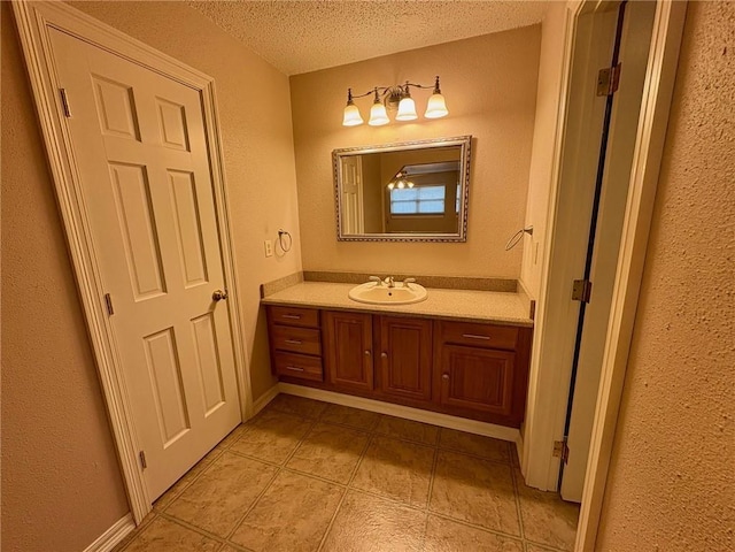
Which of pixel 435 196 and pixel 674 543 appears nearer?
pixel 674 543

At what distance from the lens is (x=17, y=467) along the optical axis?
0.99m

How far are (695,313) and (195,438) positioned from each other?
2065 millimetres

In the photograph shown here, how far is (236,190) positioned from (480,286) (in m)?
1.72

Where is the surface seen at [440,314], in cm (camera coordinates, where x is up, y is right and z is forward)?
(-22, 41, 168)

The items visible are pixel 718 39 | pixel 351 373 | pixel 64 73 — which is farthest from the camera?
pixel 351 373

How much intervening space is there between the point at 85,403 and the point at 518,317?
197cm

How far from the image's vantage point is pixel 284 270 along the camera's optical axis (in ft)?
7.58

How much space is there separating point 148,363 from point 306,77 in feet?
6.93

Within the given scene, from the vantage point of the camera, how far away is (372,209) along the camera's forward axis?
224cm

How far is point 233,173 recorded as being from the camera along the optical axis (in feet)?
5.89

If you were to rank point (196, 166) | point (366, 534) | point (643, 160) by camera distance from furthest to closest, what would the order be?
1. point (196, 166)
2. point (366, 534)
3. point (643, 160)

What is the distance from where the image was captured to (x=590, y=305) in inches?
47.8

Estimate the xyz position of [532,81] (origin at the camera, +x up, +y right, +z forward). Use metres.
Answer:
(1.16, 0.98, 1.77)

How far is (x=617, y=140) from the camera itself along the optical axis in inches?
42.4

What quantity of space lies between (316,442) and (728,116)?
2059 mm

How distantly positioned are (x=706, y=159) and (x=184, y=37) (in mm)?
2008

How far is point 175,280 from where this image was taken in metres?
1.49

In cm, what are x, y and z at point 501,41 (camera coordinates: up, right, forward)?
(139, 80, 178)

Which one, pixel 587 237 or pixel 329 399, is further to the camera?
pixel 329 399

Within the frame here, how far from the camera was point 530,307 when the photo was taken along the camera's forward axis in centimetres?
159

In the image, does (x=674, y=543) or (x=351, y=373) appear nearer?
(x=674, y=543)

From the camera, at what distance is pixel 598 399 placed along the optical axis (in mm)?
718
